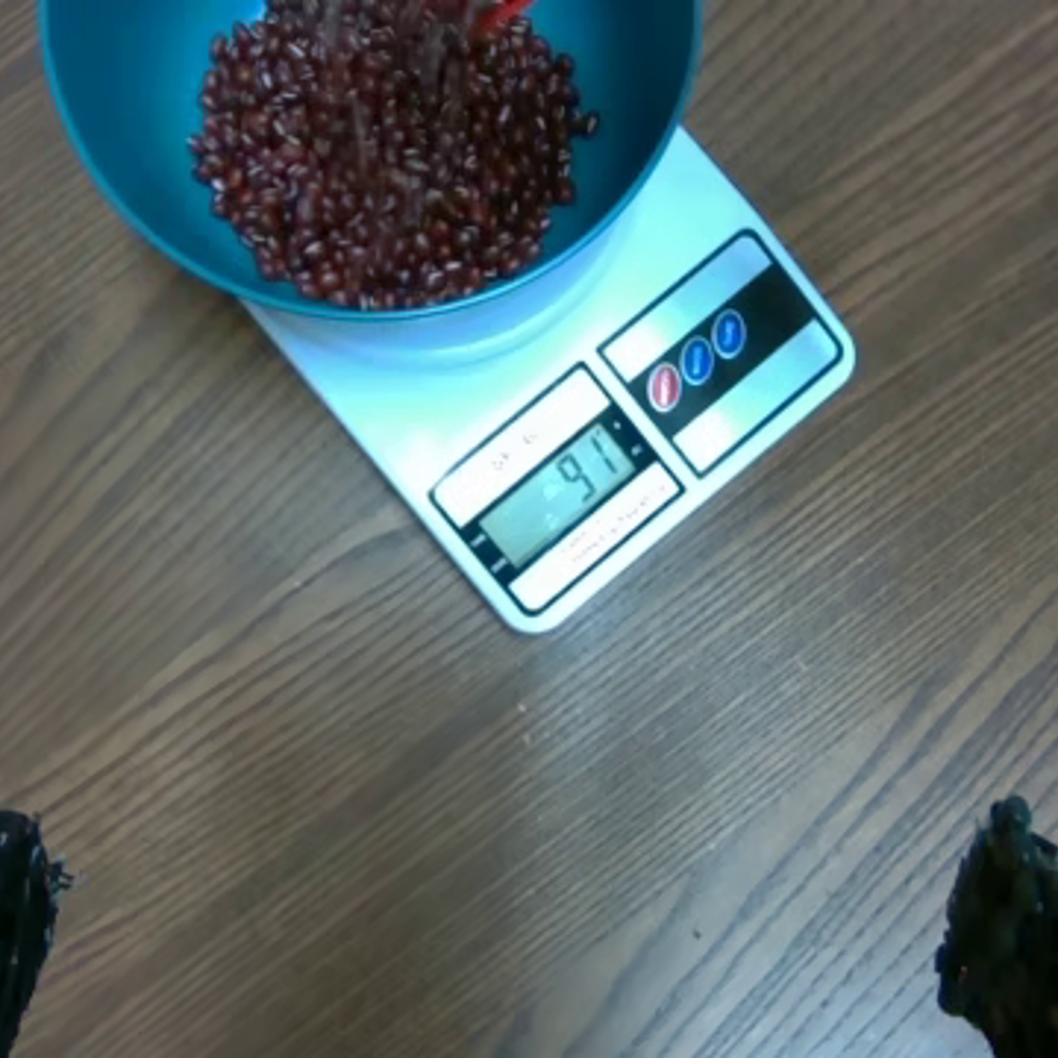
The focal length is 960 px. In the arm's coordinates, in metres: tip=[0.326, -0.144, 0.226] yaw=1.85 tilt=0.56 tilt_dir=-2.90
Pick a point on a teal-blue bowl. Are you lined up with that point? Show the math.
Teal-blue bowl: at (133, 119)
Going straight down, the gripper lands at: (498, 703)
Offset right in the picture ≈ -0.105 m
Offset up in the picture ≈ 0.165 m
Picture right, in the arm's axes = (cos(yaw), sin(yaw)) = (cos(1.85), sin(1.85)) = (-0.276, 0.961)
Picture up, in the arm's axes = (-sin(yaw), cos(yaw)) = (-0.961, -0.276)
Move = offset right × picture right + offset up × picture up = -0.105 × (-0.276, 0.961) + 0.165 × (-0.961, -0.276) = (-0.130, -0.146) m
New position = tip + move = (0.326, -0.144) + (-0.130, -0.146) = (0.196, -0.290) m
Distance to move = √((-0.130)² + (-0.146)²) = 0.195 m
Lined up (within 0.02 m)? 0.195 ≥ 0.02, so no
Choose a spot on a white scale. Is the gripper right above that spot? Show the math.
White scale: at (601, 442)
Going straight down, the gripper lands at: (498, 703)
Offset right in the picture ≈ 0.032 m
Offset up in the picture ≈ 0.087 m
Picture right, in the arm's axes = (cos(yaw), sin(yaw)) = (cos(1.85), sin(1.85)) = (-0.276, 0.961)
Picture up, in the arm's axes = (-sin(yaw), cos(yaw)) = (-0.961, -0.276)
Move = offset right × picture right + offset up × picture up = 0.032 × (-0.276, 0.961) + 0.087 × (-0.961, -0.276) = (-0.092, 0.007) m
New position = tip + move = (0.326, -0.144) + (-0.092, 0.007) = (0.234, -0.137) m
Distance to move = √((-0.092)² + 0.007²) = 0.092 m
Lined up (within 0.02 m)? 0.092 ≥ 0.02, so no
